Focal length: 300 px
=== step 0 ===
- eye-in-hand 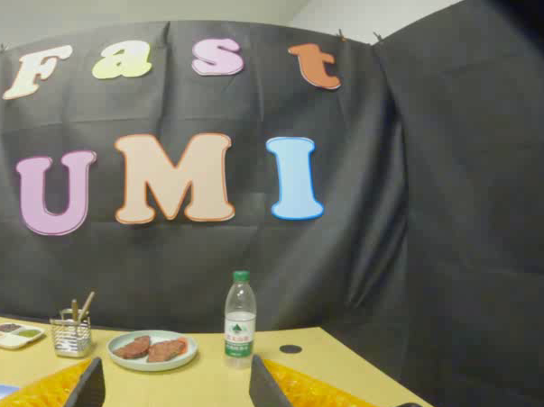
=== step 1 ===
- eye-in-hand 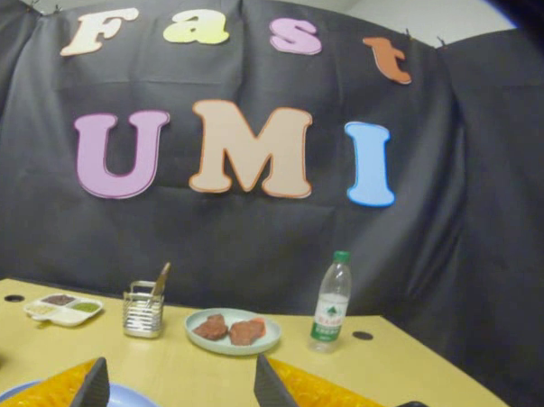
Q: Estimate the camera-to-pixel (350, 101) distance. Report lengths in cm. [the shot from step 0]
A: 110 cm
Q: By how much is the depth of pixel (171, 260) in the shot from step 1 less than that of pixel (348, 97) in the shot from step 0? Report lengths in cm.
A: 29 cm
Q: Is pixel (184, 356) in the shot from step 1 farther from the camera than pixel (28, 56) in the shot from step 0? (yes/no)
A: no
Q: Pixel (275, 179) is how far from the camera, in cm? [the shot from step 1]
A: 90 cm
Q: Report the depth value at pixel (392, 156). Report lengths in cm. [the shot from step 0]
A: 106 cm
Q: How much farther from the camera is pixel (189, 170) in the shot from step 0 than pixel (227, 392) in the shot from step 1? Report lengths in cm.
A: 59 cm
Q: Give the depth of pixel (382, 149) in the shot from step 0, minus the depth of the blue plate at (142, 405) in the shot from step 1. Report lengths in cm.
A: 81 cm
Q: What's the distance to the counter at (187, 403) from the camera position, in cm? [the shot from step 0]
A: 35 cm
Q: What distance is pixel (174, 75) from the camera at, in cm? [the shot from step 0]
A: 99 cm
